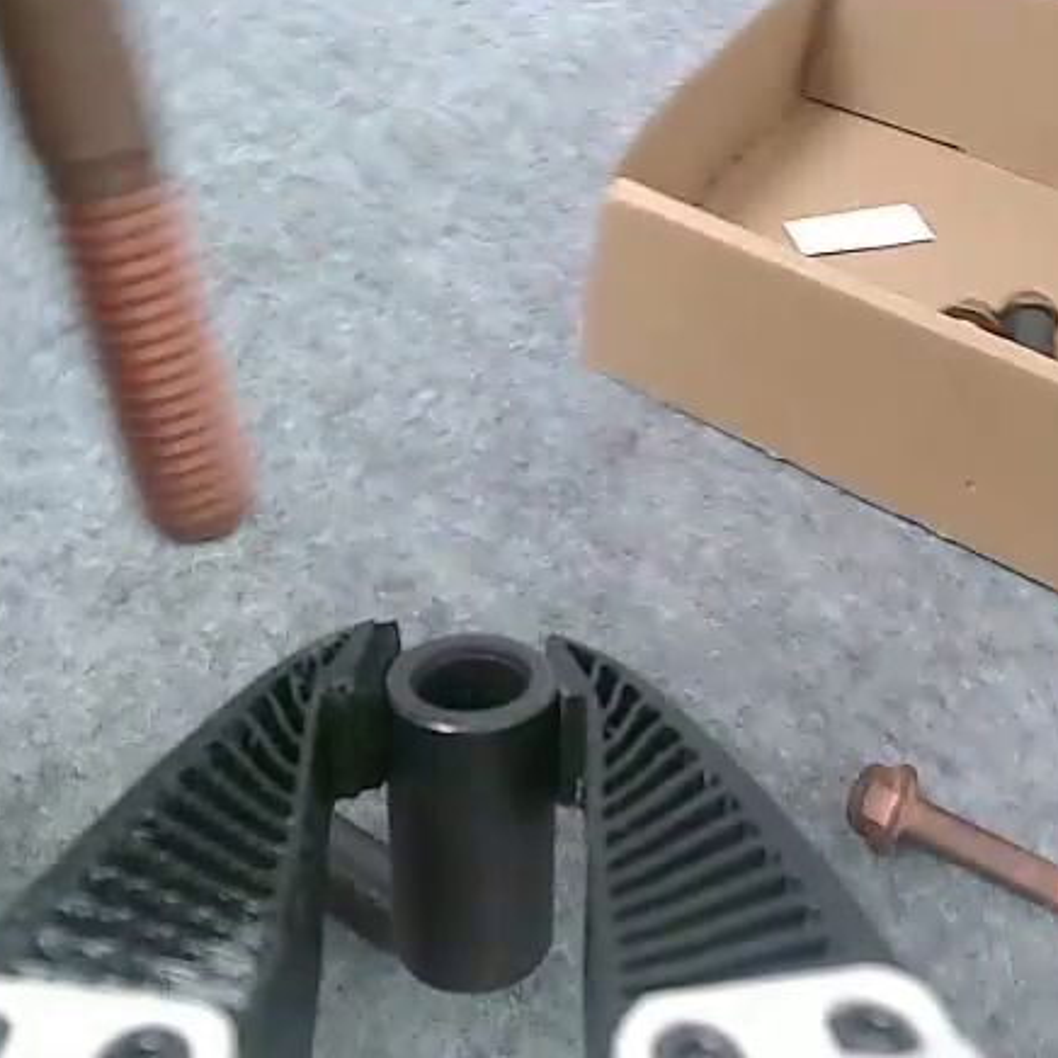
Would the black sleeve near 467,804 go between two walls 4cm apart?
[A] Yes
[B] No
Answer:
[A]
How far does the black sleeve near 467,804 extend at its longest?
[A] 8.4cm
[B] 4.3cm
Answer:
[B]
What is the depth value of the black sleeve near 467,804?
[A] 20.7cm
[B] 12.0cm
Answer:
[B]
